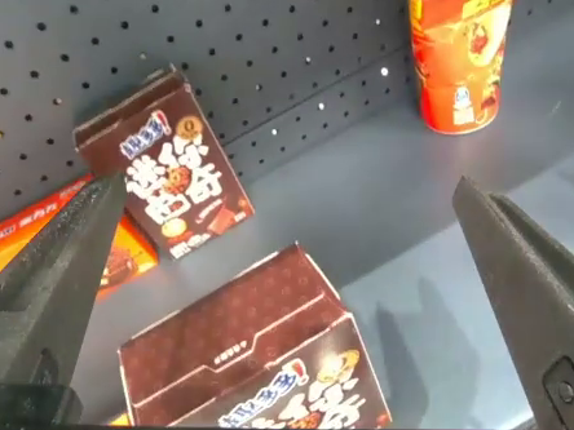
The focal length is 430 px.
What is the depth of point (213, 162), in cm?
35.3
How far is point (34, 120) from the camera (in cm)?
32.3
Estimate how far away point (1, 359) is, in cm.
6.7
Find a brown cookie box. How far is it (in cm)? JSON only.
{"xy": [220, 342], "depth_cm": 15.7}
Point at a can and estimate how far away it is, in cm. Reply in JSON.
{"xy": [458, 4], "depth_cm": 30.9}
